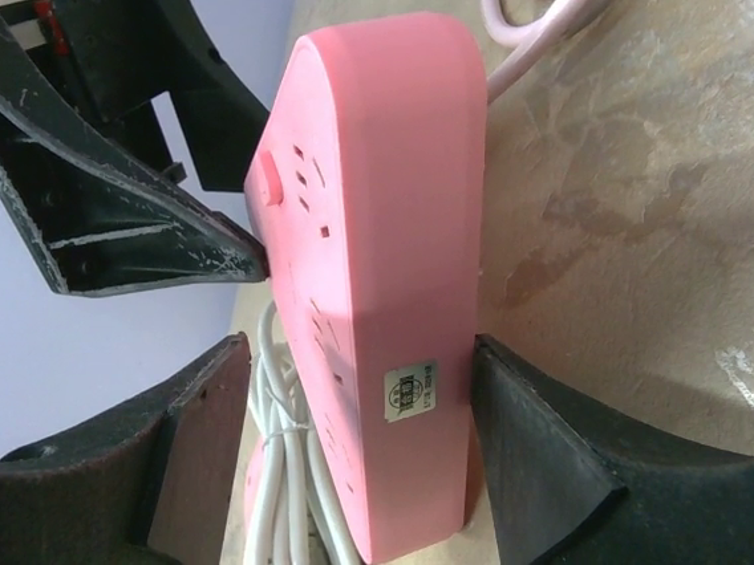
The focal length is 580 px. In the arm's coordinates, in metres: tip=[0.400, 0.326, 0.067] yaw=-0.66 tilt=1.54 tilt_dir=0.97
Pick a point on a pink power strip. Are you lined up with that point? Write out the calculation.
Pink power strip: at (369, 159)
Where the gripper would land, going straight down: (359, 356)
Error right in the image ≈ 0.063 m
Error up in the image ≈ -0.001 m
Image right, in the arm's axes = (cos(yaw), sin(yaw)) = (cos(-0.66), sin(-0.66)) = (0.790, -0.613)
Image up, in the arm's axes = (-sin(yaw), cos(yaw)) = (0.613, 0.790)
Move = error right × image right + error up × image up = 0.063 × (0.790, -0.613) + (-0.001) × (0.613, 0.790) = (0.049, -0.039) m
New position = tip + move = (0.400, 0.326) + (0.049, -0.039) = (0.449, 0.287) m
Length of the move = √(0.049² + (-0.039)²) = 0.063 m
Lined up (within 0.02 m)? 0.063 ≥ 0.02, so no
